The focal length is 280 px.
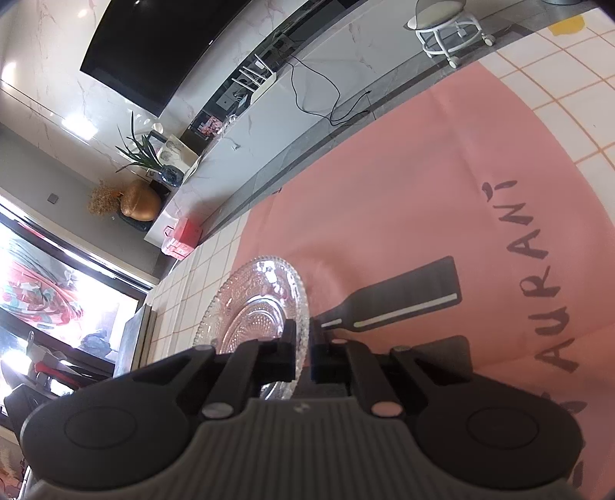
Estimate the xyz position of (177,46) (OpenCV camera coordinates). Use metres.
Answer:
(-0.646, -1.089, 1.079)

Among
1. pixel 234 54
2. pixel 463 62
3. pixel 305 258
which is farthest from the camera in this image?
pixel 234 54

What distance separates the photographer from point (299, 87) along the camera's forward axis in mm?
1160

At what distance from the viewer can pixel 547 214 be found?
0.287ft

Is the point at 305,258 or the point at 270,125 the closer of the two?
the point at 305,258

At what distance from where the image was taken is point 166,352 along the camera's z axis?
0.325 meters

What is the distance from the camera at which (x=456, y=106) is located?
5.95 inches

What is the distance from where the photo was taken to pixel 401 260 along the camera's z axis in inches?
5.45

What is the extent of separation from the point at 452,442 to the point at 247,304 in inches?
6.35

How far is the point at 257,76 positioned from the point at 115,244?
1.811 m

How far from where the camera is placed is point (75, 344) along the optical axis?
2.085 m

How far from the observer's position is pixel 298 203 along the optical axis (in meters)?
0.242

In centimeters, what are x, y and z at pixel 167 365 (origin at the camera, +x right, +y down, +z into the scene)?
(-3.9, 3.0, 7.2)

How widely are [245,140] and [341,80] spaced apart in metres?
0.600

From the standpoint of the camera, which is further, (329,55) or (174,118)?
(174,118)

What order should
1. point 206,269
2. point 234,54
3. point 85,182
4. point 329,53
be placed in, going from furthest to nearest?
point 85,182 > point 234,54 > point 329,53 > point 206,269

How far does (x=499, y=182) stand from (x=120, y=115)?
212.2 cm

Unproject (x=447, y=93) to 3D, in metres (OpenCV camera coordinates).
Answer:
(0.102, -0.118, 0.162)

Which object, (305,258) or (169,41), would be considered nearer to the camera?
(305,258)

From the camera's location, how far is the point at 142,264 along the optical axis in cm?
227.4

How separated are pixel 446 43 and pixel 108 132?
210.0 centimetres

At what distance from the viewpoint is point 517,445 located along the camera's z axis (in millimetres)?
36

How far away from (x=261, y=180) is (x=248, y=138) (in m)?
0.239
